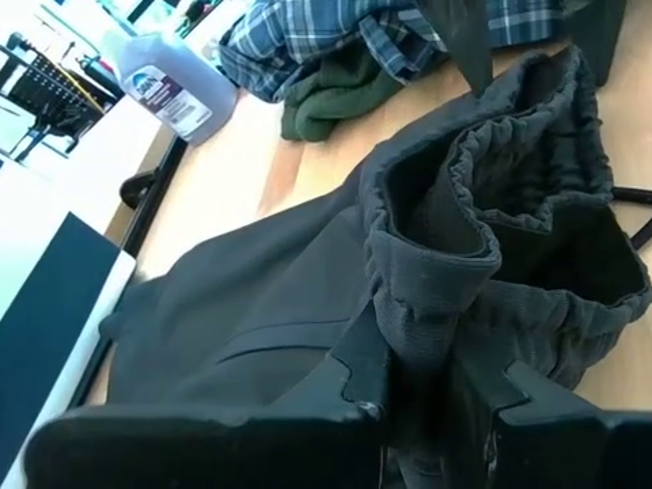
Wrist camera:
Camera distance of pixel (238, 169)?

about 19.7 inches

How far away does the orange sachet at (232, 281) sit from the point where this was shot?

I can't tell, because I don't see any orange sachet.

Estimate the true distance between pixel (473, 230) and pixel (325, 169).

about 11.3 inches

The elastic waistband at (416, 306) is how far from the camera?

about 3.1 inches

